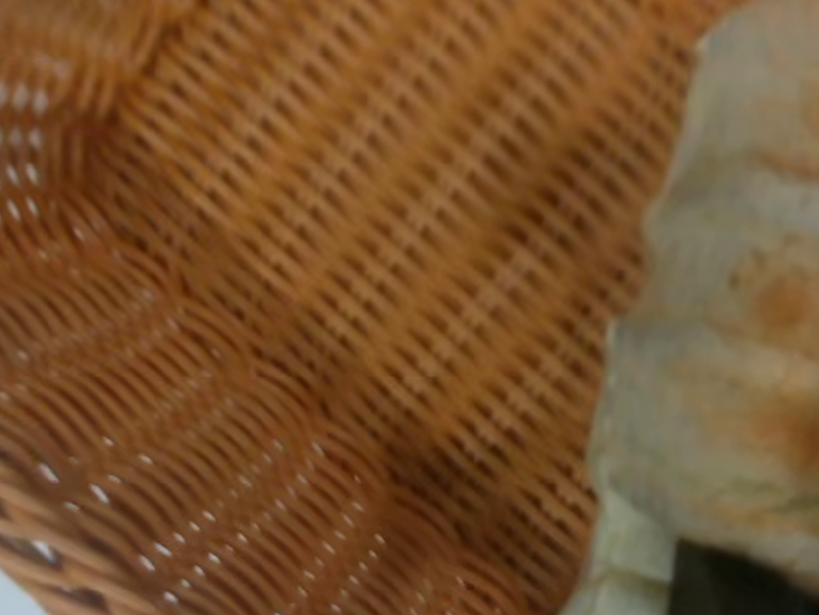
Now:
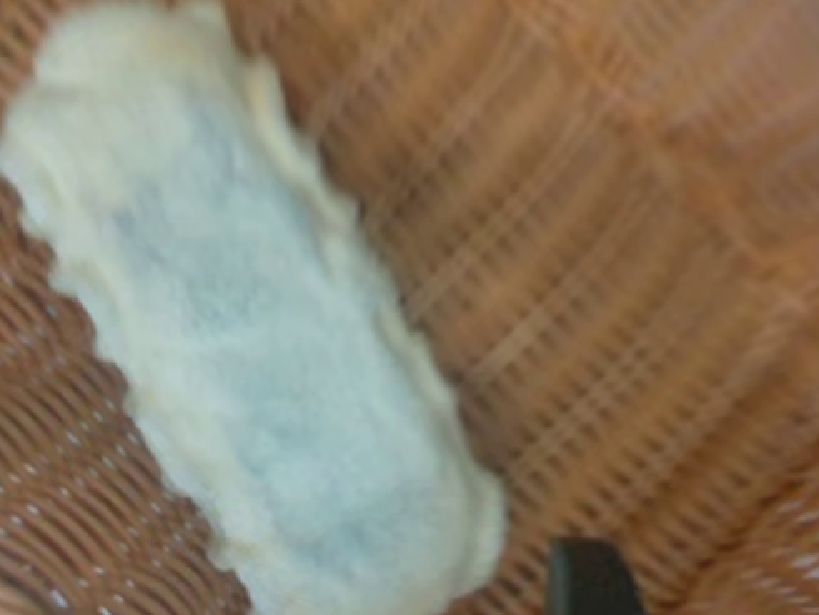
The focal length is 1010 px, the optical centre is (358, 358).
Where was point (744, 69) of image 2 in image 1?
out of view
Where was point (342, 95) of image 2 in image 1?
[497, 120]
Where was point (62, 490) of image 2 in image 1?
[238, 537]
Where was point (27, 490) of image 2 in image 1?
[205, 539]
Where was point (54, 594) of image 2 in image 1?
out of view
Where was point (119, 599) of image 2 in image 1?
out of view
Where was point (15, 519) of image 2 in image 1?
[197, 569]
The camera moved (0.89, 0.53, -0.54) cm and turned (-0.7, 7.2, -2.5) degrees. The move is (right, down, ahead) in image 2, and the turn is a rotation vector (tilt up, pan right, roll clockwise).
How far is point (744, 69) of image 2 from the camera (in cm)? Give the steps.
Match in image 1: out of view, so can't triangulate
Estimated depth ≈ 22.2 cm
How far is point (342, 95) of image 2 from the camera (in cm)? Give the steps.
Match in image 1: (497, 120)
Lens distortion: small
Corrected for the turn = (497, 120) rotated by (0.7, -7.2, 2.5) degrees = (380, 113)
Disparity in x = 380 − 342 = 38 px
Pixels from centre = 380 − 358 = 22 px
Depth = (focal length × move right − pixels from centre × move ahead) / disparity = (1010 × 0.89 − 22 × (-0.54)) / 38 = (898.9 − (-11.88)) / 38 = 910.78 / 38 = 24.0 cm
